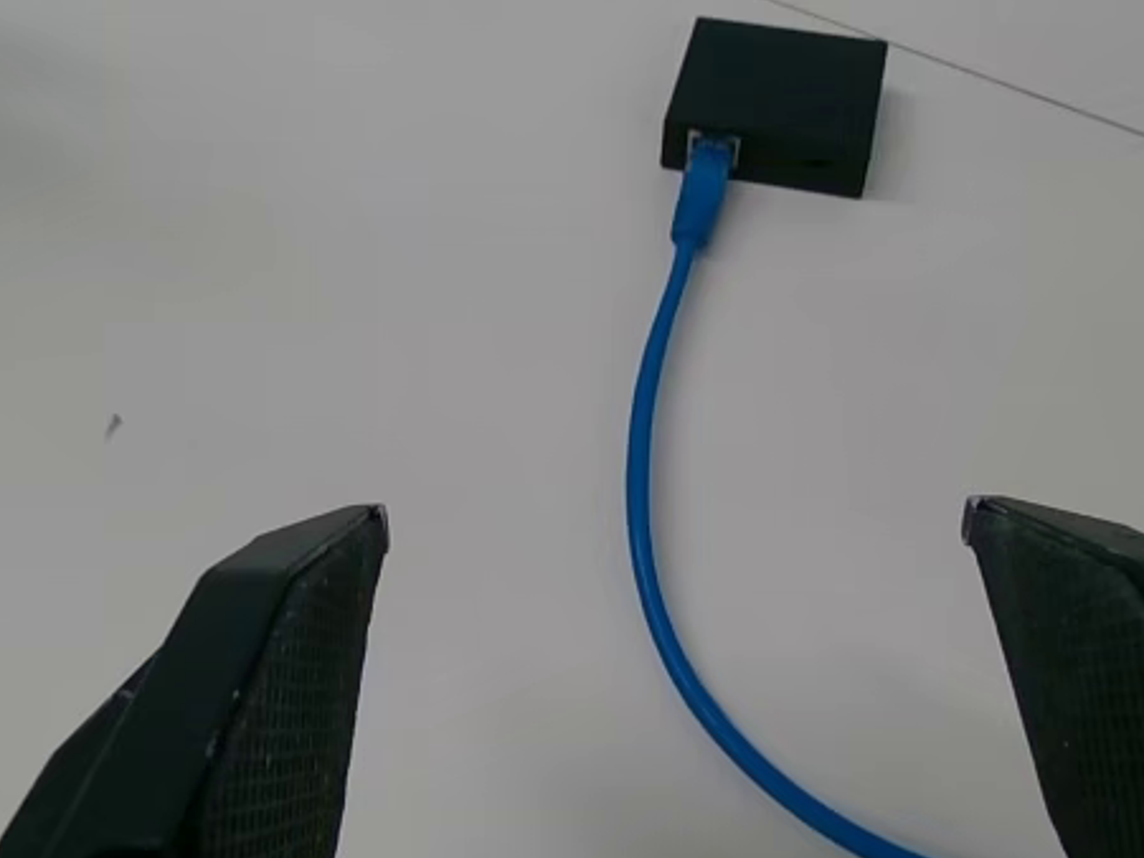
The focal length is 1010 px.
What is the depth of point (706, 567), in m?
0.218
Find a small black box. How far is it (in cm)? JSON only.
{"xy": [790, 90], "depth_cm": 27.4}
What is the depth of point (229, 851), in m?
0.061
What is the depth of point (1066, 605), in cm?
8.3
